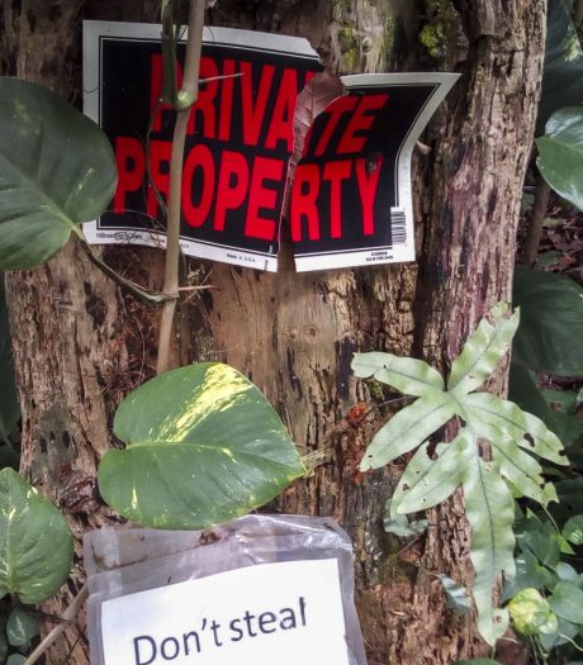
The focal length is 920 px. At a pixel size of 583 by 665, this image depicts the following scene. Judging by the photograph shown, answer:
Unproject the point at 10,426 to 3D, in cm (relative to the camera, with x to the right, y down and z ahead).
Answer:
(-40, 13, 128)

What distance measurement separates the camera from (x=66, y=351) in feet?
3.44

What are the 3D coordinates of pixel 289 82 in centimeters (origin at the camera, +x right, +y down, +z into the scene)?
(0, -24, 93)

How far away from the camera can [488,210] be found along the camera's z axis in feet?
3.43

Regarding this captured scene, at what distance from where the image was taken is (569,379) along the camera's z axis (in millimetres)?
2021

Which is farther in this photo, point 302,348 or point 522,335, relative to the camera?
point 522,335

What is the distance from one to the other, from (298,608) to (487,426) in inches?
11.3

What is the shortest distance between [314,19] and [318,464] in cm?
47

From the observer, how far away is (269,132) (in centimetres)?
94

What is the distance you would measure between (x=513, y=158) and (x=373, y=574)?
19.9 inches

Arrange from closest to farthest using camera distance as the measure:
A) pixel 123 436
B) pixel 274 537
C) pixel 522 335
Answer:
pixel 123 436, pixel 274 537, pixel 522 335

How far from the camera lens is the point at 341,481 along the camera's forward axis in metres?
1.06

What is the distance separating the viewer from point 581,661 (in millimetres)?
1085

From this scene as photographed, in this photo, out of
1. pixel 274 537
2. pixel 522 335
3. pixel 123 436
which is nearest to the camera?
pixel 123 436

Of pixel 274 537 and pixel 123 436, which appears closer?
pixel 123 436

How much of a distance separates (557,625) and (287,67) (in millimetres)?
668

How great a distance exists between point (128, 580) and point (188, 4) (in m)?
0.58

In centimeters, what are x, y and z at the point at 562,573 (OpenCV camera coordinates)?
(34, 30, 115)

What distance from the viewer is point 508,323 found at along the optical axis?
39.5 inches

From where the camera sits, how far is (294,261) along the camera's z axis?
983 mm

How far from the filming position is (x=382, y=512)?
3.55 feet

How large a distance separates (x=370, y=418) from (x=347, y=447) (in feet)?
0.14

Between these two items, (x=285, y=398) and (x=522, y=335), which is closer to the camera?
(x=285, y=398)
